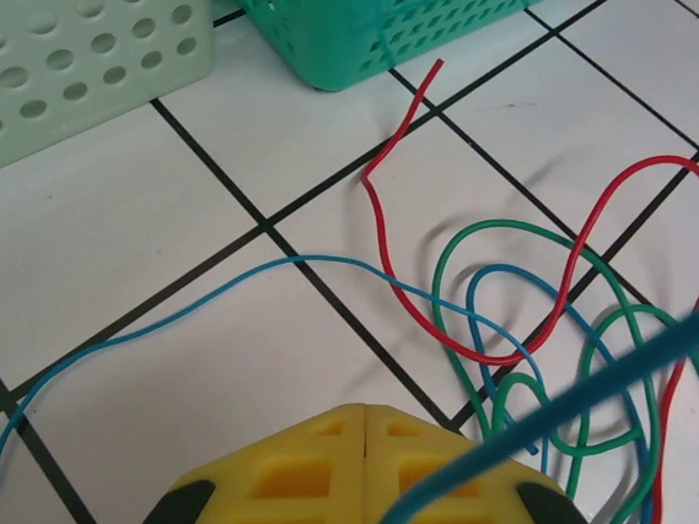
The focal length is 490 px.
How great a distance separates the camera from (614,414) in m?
0.176

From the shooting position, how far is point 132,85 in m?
0.187

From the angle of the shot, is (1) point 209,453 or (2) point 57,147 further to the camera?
(2) point 57,147

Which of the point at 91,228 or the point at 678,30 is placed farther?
the point at 678,30

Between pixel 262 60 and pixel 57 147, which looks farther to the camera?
pixel 262 60

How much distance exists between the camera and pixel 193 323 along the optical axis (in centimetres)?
16.8

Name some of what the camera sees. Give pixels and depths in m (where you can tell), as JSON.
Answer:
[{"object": "blurred blue strand", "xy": [632, 373]}, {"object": "cables", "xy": [378, 216]}, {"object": "teal basket", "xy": [374, 28], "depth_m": 0.178}]

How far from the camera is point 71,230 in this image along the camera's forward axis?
17.5cm

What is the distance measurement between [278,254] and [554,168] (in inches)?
5.26

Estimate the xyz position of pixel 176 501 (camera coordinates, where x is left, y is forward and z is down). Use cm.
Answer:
(2.2, 6.1, 3.0)

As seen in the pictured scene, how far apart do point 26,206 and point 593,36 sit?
0.291 meters

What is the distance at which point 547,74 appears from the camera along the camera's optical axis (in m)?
0.247

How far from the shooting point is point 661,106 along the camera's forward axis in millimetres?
251

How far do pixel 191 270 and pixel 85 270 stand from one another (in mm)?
35

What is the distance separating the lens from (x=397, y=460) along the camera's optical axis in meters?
0.071

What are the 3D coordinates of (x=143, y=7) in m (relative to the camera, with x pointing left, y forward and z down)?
(0.069, 0.161, -0.086)

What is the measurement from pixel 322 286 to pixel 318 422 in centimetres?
9.9

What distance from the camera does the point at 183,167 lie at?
0.192 m
